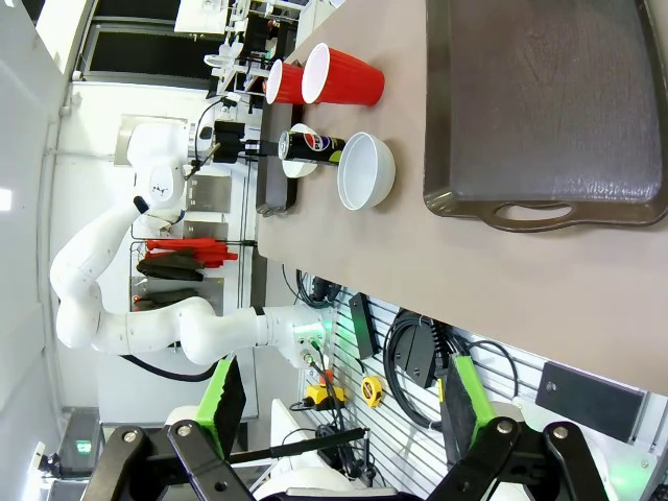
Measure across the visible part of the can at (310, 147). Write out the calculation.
Physical size ≈ 4.9 cm
Edge pixels: (309, 161), (313, 133)
Apparent size = √((313 - 309)² + (161 - 133)²) = 28 px
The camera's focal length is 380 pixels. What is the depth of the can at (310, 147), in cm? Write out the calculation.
Distance = focal length × physical size / apparent size = 380 × 4.9 / 28 = 66.5 cm
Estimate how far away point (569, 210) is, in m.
0.28
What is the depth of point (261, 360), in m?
4.40
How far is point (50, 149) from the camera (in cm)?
280.6
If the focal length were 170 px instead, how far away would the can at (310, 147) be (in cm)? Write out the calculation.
Distance = focal length × physical size / apparent size = 170 × 4.9 / 28 = 29.8 cm
